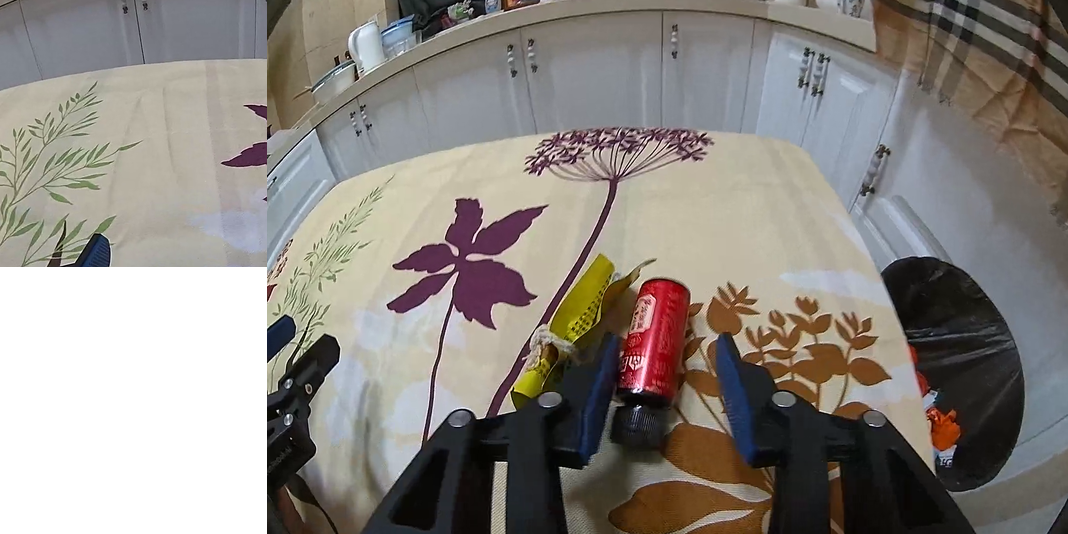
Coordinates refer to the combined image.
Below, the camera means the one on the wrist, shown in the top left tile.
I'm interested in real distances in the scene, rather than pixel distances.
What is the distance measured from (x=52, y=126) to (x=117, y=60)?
0.832 m

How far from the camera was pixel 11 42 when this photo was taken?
3.366 ft

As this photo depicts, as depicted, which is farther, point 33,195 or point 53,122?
point 53,122

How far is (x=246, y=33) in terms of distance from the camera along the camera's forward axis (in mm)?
957

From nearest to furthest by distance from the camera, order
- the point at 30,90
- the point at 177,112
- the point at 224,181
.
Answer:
the point at 224,181, the point at 177,112, the point at 30,90

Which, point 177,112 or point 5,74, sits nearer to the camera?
point 177,112

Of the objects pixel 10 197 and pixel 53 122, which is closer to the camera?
pixel 10 197

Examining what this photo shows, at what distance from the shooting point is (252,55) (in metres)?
1.012

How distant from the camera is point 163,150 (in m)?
0.213

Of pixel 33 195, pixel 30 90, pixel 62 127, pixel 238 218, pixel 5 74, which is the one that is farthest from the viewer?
pixel 5 74

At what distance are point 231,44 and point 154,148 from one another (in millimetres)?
924

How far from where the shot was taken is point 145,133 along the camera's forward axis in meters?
0.236

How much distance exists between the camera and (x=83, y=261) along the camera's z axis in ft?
0.306

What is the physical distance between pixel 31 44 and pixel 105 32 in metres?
0.306

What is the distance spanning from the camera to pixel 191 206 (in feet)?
0.540

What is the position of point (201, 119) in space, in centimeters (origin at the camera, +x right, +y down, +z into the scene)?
(5.8, -1.2, 23.5)

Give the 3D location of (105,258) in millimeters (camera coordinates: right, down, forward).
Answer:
(-14, 52, 110)

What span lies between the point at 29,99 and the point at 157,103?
18.9cm

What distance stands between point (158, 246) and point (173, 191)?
0.138ft

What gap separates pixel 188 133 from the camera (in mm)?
224

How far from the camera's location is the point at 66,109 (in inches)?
12.09

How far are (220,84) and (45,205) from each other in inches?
8.11

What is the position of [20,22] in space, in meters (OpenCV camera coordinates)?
(-0.465, -0.439, 0.976)
